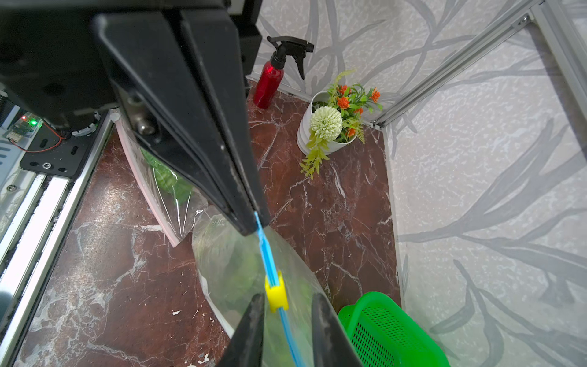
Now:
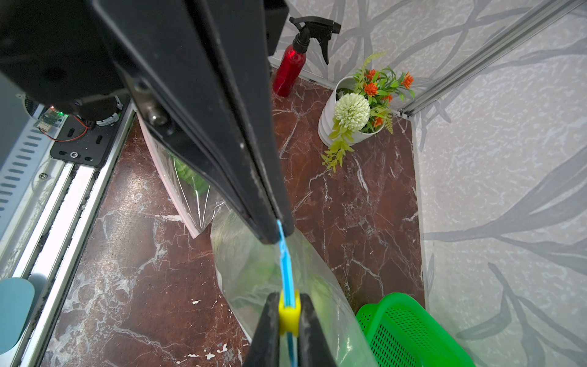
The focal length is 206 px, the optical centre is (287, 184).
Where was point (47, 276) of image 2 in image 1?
[13, 293]
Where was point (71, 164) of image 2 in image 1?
[42, 175]
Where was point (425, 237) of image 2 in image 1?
[399, 239]
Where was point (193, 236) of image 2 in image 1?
[174, 245]
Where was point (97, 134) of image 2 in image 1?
[72, 144]
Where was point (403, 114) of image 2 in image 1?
[375, 125]
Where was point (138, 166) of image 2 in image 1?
[116, 176]
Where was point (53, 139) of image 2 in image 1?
[24, 149]
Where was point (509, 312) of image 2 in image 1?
[472, 304]
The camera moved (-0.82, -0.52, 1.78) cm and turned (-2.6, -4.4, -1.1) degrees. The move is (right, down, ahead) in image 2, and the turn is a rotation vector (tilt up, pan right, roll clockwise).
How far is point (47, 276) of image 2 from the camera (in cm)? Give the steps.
Same point in image 1: (13, 293)
Lens distortion: small, but non-square pixels can throw off triangulation
Depth by eye: about 30.2 cm
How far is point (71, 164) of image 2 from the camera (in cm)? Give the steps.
Same point in image 1: (42, 175)
Lens distortion: small
Without the rotation = (42, 175) rotated by (2.6, 4.4, 1.1) degrees = (77, 163)
Disparity in x = 77 - 71 = 6 px, too small to triangulate
Depth by eye: about 34.2 cm
